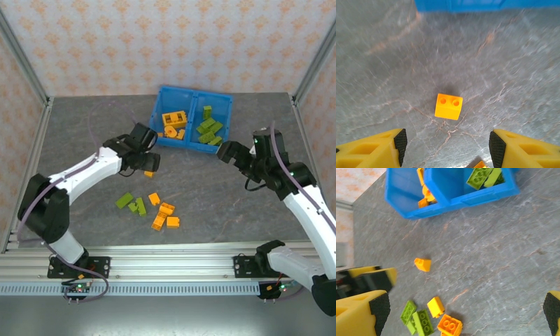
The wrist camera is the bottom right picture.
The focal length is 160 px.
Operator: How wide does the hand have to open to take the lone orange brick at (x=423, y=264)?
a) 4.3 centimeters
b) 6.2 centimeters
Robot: a)
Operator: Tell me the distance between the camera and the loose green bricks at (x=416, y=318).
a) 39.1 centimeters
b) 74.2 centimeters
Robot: a)
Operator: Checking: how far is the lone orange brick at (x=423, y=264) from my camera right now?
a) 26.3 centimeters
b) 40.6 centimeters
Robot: b)
